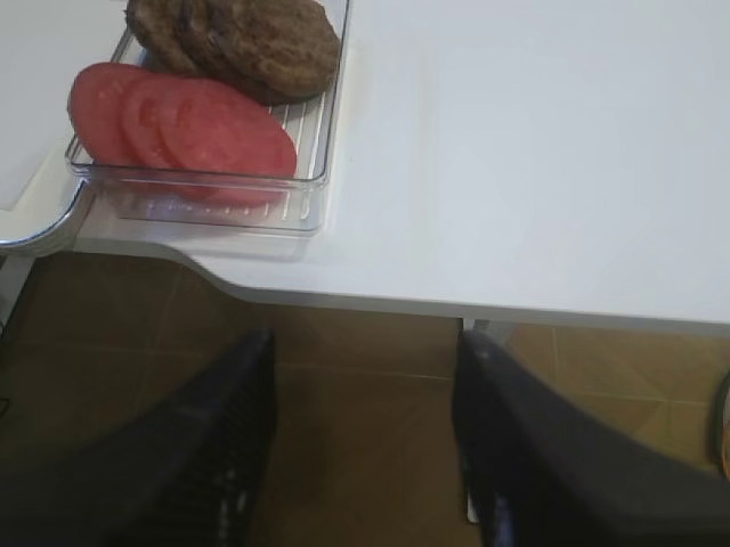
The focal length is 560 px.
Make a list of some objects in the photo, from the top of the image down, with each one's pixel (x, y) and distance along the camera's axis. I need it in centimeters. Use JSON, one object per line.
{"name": "brown cooked patty", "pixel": [152, 23], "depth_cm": 33.5}
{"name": "brown cooked patty", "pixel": [292, 47], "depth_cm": 35.9}
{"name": "clear plastic tray", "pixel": [134, 193], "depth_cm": 30.1}

